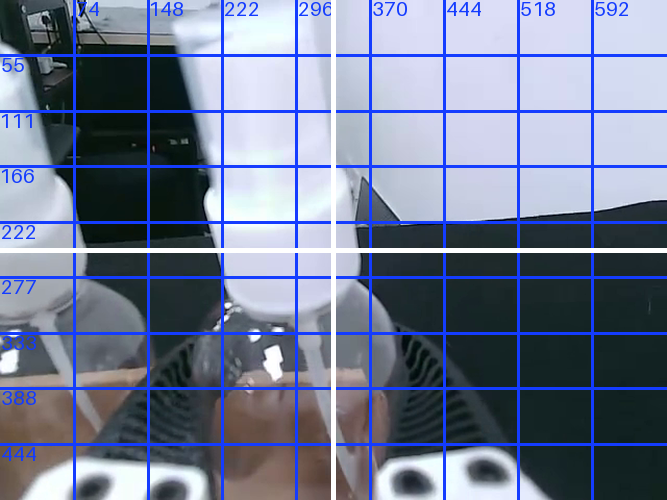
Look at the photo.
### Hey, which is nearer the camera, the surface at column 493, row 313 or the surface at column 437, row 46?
the surface at column 493, row 313

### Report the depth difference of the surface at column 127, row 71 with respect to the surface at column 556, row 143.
707 mm

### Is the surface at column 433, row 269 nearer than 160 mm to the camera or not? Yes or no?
no

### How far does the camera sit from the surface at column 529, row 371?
226 mm

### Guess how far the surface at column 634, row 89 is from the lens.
476 mm

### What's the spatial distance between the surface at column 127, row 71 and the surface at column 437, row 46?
900 mm

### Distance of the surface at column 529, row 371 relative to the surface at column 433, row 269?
84 mm

